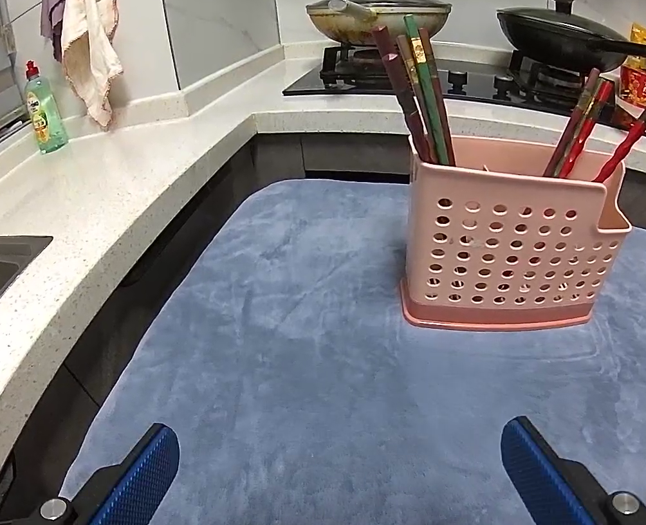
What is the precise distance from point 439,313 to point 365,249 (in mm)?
120

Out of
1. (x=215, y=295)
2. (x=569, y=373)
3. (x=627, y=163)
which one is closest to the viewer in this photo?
(x=569, y=373)

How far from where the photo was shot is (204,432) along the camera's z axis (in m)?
0.26

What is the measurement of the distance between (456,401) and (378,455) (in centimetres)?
7.2

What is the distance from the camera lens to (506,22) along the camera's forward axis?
686 mm

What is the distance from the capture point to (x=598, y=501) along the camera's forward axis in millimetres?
57

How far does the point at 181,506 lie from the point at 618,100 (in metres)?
1.25

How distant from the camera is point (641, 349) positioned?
27.5 centimetres

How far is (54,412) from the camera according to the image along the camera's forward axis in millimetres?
289

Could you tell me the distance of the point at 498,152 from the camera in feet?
0.93

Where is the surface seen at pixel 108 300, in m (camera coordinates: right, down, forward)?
(-0.224, 0.034, 0.368)

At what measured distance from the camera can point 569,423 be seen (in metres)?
0.24

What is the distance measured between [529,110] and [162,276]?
67.2 centimetres

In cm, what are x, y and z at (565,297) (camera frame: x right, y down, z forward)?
(20.8, 2.5, 29.4)

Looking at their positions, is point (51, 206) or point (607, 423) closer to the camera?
point (607, 423)

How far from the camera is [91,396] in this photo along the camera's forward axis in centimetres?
34.9

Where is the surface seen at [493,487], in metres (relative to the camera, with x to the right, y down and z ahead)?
(0.111, 0.144, 0.209)

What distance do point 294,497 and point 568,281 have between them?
0.27m

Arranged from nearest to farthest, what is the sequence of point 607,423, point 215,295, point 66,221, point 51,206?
point 607,423 < point 215,295 < point 66,221 < point 51,206

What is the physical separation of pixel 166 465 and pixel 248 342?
22.9cm

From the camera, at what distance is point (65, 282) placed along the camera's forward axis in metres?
0.32

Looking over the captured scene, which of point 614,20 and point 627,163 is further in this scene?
point 614,20

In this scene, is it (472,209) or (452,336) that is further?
(452,336)
